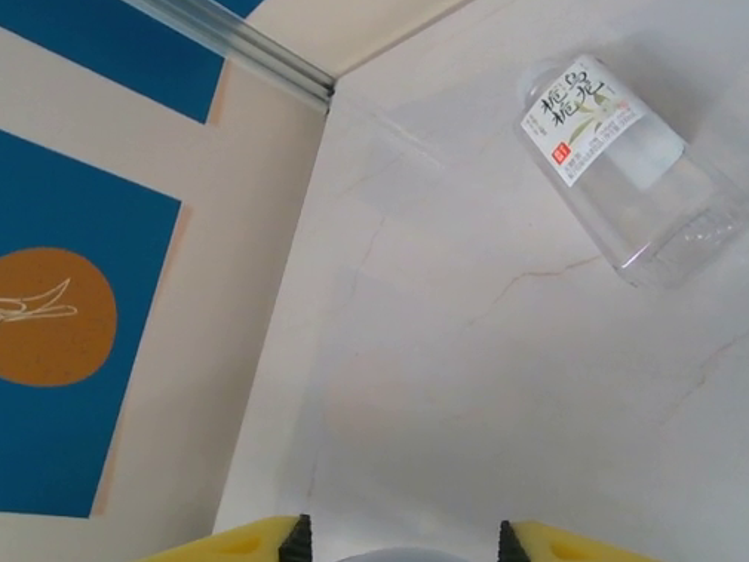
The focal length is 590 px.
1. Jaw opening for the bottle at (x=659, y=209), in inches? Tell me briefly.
Looks like 2.7 inches.
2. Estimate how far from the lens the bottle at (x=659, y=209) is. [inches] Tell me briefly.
Depth: 12.5 inches.
